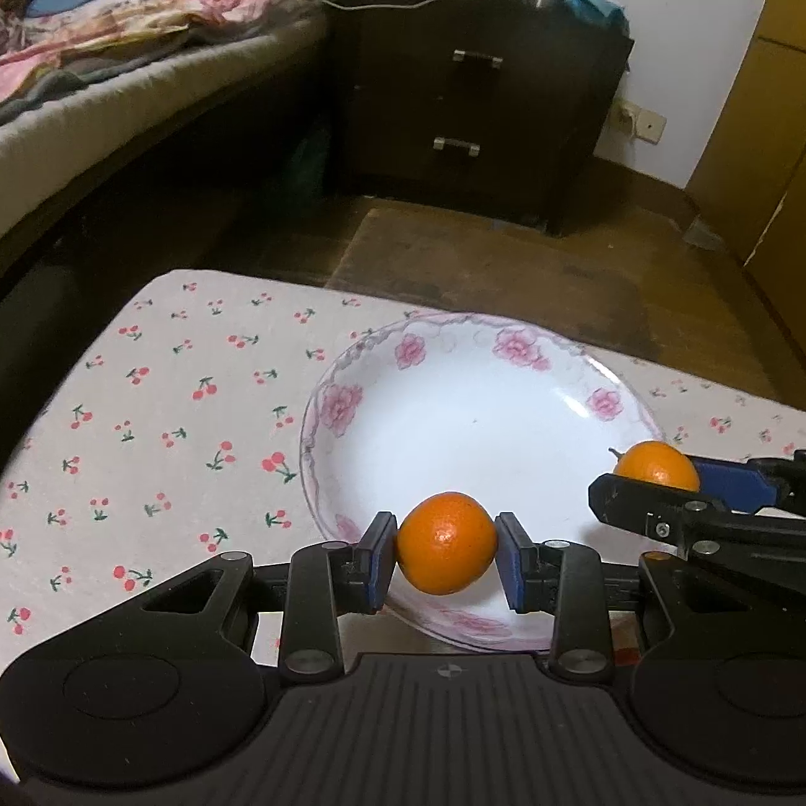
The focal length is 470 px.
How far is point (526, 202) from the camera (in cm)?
92.4
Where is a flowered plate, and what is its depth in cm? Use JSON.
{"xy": [493, 410], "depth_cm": 25.5}
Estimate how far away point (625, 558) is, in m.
0.206
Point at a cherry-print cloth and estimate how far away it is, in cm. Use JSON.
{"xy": [159, 460], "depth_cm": 19.8}
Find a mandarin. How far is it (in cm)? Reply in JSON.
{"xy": [444, 544], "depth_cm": 13.6}
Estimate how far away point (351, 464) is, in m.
0.207
